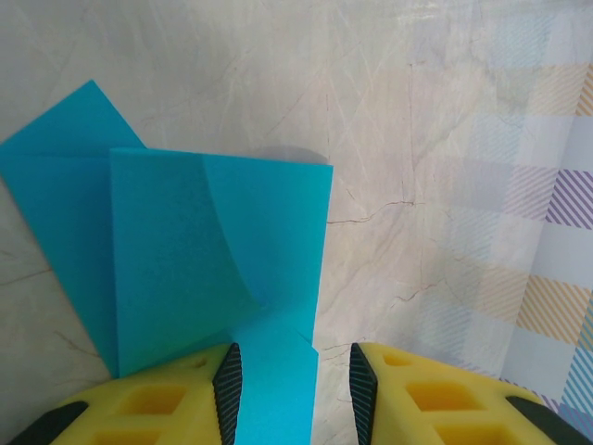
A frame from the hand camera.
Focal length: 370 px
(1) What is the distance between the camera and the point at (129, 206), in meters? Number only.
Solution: 0.066
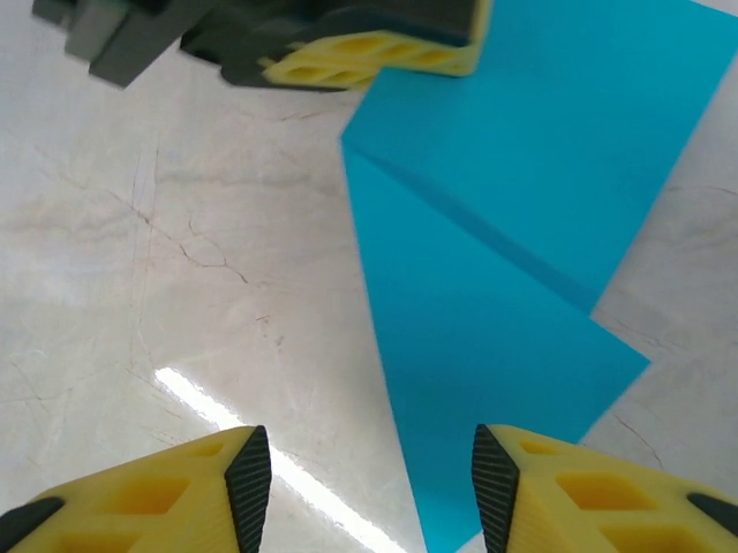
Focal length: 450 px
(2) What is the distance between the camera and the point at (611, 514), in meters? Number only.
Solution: 0.058
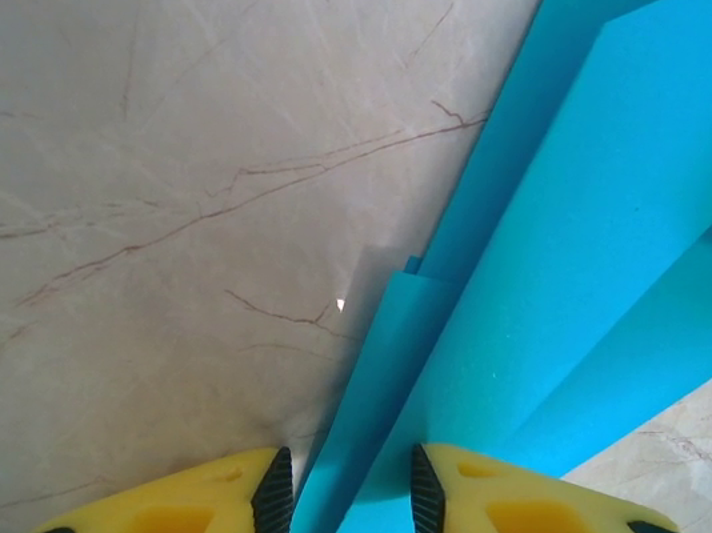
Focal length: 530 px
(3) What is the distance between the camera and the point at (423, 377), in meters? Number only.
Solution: 0.089
